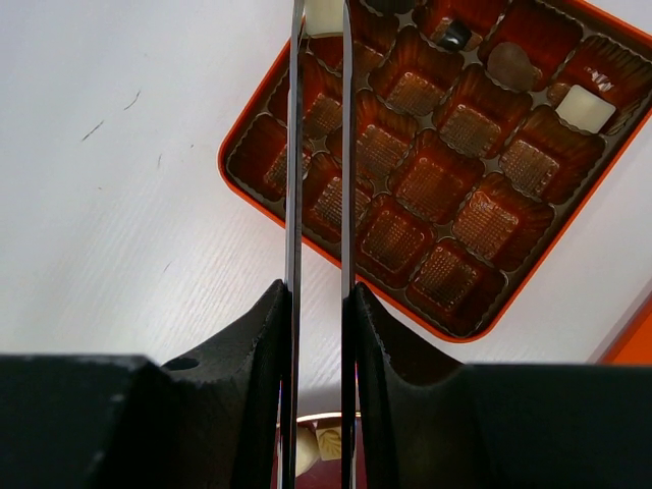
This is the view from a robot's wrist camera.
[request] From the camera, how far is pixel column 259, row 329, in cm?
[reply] ~9.7 centimeters
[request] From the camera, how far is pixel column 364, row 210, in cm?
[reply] ~26.5 centimeters
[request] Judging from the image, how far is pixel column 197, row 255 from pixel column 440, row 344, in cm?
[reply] ~18.4 centimeters
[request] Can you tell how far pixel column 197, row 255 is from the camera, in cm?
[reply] ~29.6 centimeters
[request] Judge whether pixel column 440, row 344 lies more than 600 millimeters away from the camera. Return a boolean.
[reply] False
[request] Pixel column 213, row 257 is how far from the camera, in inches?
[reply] ~11.6 inches
